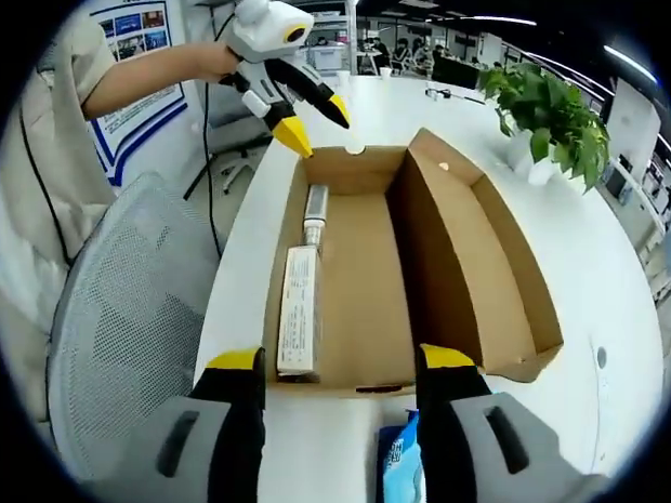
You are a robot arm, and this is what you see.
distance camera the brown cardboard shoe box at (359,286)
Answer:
26.1 cm
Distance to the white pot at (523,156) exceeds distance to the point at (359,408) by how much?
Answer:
18.2 cm
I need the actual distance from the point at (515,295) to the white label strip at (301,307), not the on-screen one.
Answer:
25.0 cm
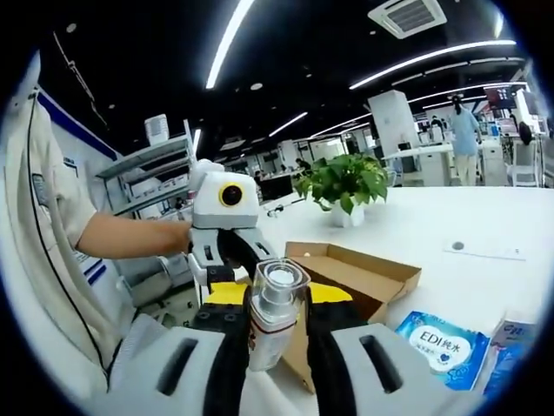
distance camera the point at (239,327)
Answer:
6.5 cm
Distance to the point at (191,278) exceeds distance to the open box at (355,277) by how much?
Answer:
181.0 cm
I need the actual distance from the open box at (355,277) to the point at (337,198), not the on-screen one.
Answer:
37.1 cm
